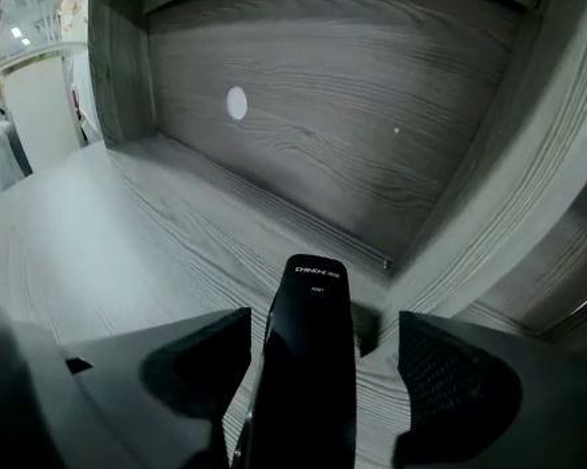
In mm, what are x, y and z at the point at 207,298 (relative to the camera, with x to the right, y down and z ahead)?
(-78, 59, 180)

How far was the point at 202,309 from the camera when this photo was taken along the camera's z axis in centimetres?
17.2

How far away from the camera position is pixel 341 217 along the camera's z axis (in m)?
0.248

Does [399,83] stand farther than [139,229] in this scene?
No

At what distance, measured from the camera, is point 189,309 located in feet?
0.560

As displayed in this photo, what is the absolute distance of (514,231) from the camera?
4.3 cm

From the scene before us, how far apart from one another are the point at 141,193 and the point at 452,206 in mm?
378

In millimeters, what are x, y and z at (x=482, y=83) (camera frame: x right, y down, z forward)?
(138, -112, 86)

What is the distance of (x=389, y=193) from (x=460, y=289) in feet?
0.474

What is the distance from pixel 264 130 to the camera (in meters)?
0.250

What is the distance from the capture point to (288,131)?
22.8 cm

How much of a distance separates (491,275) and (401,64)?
171mm

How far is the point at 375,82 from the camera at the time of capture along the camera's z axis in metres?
0.139

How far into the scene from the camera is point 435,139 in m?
0.135

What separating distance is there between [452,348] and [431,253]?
0.085 meters

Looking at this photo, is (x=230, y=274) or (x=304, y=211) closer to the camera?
(x=230, y=274)

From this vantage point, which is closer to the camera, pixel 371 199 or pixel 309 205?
pixel 371 199
